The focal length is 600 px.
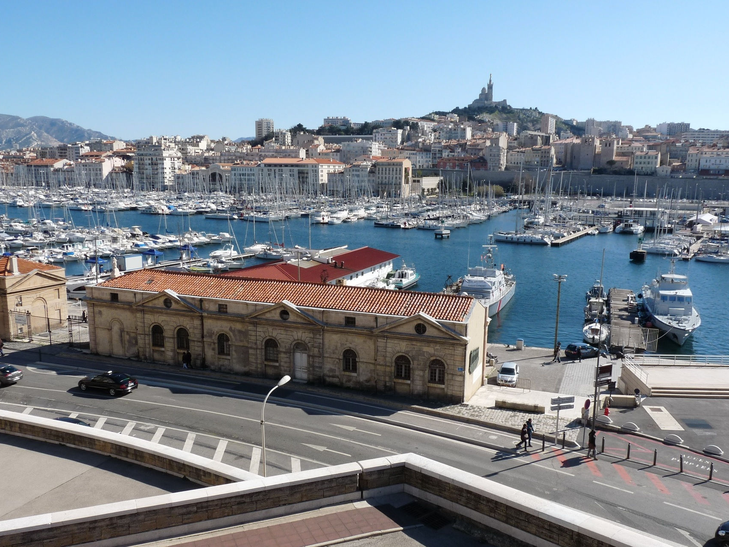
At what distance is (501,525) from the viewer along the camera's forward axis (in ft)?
28.7

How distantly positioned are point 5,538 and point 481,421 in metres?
16.1

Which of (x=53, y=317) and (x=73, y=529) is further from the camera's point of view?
(x=53, y=317)

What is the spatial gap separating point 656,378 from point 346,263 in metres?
28.1

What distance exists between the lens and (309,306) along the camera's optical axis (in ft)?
83.6

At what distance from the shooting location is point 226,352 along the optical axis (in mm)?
26771

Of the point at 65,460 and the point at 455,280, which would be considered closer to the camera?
the point at 65,460

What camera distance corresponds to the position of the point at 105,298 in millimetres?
28632

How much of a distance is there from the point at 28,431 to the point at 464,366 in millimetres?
15020

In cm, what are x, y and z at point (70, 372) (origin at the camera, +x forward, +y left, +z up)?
(2622, 1272, -429)

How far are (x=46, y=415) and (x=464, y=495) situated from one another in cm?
1713

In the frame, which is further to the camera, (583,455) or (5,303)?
(5,303)

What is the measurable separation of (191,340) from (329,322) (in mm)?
6841

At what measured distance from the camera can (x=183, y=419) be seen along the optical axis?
2069 cm

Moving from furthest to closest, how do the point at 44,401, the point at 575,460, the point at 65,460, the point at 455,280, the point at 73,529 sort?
1. the point at 455,280
2. the point at 44,401
3. the point at 575,460
4. the point at 65,460
5. the point at 73,529

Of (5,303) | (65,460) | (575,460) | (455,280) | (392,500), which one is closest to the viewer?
(392,500)

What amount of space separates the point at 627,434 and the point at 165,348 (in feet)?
64.9

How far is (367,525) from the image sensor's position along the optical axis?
29.5 feet

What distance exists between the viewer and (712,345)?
151ft

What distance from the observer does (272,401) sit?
75.1ft

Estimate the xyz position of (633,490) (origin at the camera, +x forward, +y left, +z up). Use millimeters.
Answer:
(16072, -7271, -5869)

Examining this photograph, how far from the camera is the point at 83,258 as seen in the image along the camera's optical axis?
74727mm

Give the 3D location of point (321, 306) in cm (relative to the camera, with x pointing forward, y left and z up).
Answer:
(2535, 180, -140)
